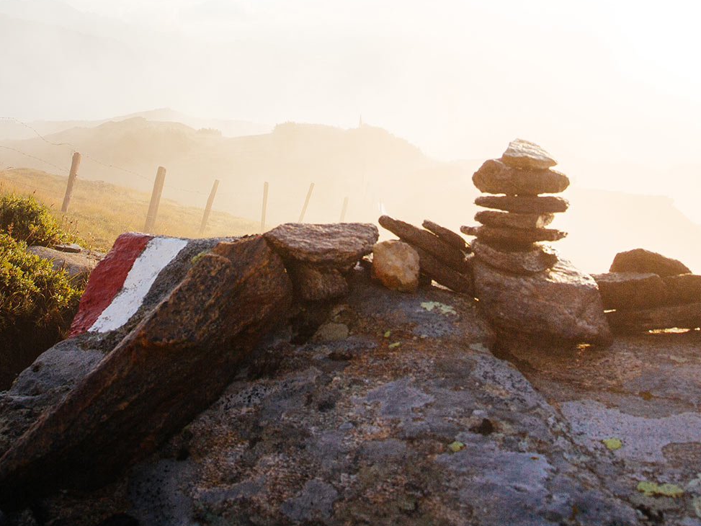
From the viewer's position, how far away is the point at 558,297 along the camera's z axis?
182 inches

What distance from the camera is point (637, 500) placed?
3132mm

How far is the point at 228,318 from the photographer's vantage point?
395 cm

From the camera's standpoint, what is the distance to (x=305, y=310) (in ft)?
15.2

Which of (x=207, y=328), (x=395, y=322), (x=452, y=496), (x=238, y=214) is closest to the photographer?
(x=452, y=496)

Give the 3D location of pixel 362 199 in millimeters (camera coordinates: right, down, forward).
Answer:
(1254, -7923, 78896)

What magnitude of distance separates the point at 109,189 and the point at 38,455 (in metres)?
36.3

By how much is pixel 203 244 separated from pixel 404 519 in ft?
12.0

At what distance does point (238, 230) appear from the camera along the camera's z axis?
112ft

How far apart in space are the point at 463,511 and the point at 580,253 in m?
59.1

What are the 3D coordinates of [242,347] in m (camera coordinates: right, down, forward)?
(-0.73, 0.56, 4.22)

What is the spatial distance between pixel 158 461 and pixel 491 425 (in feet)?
6.38

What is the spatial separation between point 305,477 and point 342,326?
1389 mm

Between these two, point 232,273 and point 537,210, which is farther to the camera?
point 537,210

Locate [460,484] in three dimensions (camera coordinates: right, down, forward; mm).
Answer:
(529, 1085, 3173)

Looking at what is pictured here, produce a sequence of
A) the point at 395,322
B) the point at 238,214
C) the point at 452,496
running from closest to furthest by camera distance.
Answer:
the point at 452,496, the point at 395,322, the point at 238,214

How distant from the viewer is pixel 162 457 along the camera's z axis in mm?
3755

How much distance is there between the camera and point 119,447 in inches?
145

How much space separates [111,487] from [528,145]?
3923mm

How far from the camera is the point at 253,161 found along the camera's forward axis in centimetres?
7843

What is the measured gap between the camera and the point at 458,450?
3.38m

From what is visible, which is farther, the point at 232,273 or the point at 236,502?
the point at 232,273
